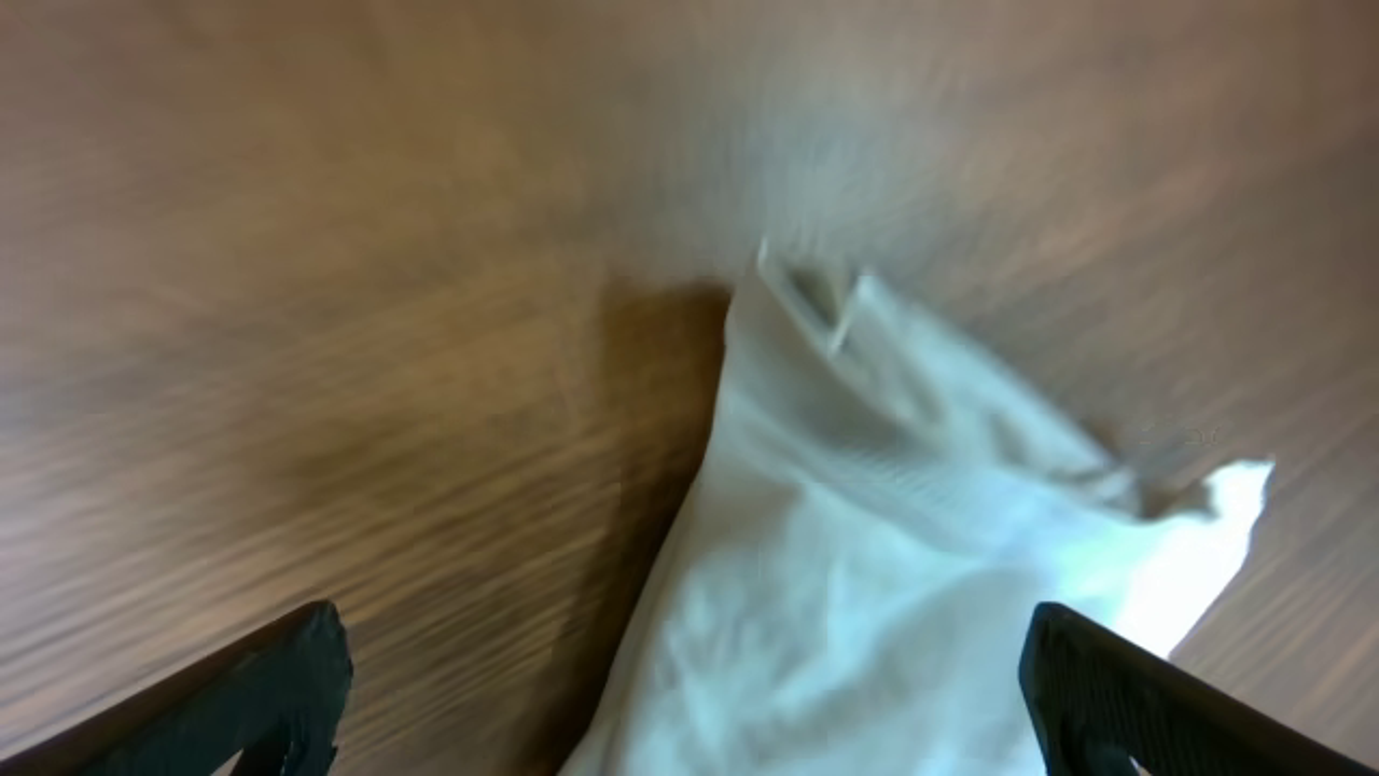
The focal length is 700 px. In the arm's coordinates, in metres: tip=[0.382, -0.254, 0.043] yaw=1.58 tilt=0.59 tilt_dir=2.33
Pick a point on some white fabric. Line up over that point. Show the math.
White fabric: at (908, 507)
Spot straight below the gripper: (574, 538)
Offset right in the image: about 0.088 m
Offset up in the image: about -0.002 m
Image right, in the arm's axes = (cos(yaw), sin(yaw)) = (cos(1.58), sin(1.58)) = (-0.009, 1.000)
Image up, in the arm's axes = (-sin(yaw), cos(yaw)) = (-1.000, -0.009)
Move = offset right * image right + offset up * image up = 0.088 * (-0.009, 1.000) + (-0.002) * (-1.000, -0.009) = (0.001, 0.088) m
New position = tip + move = (0.382, -0.254) + (0.001, 0.088) = (0.383, -0.166) m
Length of the move = sqrt(0.001^2 + 0.088^2) = 0.088 m
Lined up before moving (within 0.02 m)? 0.088 >= 0.02, so no
